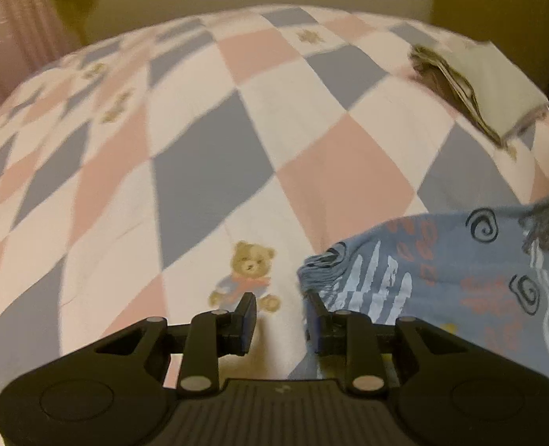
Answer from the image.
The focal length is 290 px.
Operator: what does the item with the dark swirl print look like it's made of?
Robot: Fabric
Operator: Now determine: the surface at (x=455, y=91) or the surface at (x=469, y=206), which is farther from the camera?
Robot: The surface at (x=455, y=91).
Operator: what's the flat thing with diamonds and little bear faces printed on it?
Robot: It's a patterned sheet or cover spread out under the other items.
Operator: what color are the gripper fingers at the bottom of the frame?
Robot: Black
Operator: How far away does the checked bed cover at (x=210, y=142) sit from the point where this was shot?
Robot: ~29 cm.
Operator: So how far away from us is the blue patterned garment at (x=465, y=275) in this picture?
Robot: ~17 cm.
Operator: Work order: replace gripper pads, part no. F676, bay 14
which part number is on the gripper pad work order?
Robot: The part number is F676.
